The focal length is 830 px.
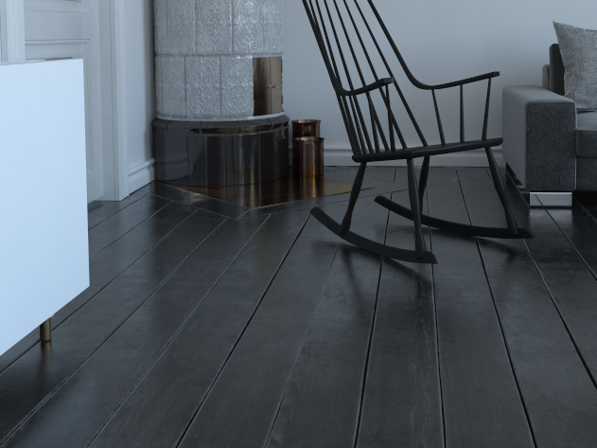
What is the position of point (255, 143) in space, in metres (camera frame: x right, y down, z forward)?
(-0.22, -0.42, 4.39)

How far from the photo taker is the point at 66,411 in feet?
6.18

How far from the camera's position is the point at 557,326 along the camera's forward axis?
2.29 meters

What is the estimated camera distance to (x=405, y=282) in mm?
2699

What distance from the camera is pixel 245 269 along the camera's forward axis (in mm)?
2886

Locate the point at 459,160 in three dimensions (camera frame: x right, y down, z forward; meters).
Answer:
(0.94, -0.37, 4.84)

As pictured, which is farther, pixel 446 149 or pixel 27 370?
pixel 446 149

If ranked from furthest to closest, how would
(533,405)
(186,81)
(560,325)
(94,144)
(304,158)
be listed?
(304,158) → (186,81) → (94,144) → (560,325) → (533,405)

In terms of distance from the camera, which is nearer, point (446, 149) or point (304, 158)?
point (446, 149)

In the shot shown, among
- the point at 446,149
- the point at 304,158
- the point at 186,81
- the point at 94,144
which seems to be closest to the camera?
the point at 446,149

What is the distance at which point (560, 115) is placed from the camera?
3.61 meters

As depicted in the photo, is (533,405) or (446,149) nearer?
(533,405)

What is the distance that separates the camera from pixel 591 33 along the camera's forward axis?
408 centimetres

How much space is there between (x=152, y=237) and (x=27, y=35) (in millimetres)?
916

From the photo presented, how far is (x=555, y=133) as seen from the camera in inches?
143

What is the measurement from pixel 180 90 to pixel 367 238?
62.3 inches

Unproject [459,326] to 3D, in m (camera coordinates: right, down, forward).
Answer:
(0.44, 0.27, 2.31)

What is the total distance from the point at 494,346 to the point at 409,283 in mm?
555

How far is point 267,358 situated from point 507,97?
2685 millimetres

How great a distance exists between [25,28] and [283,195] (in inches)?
58.1

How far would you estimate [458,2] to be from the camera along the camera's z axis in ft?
15.3

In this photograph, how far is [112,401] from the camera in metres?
1.92

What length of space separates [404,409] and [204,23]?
285 centimetres
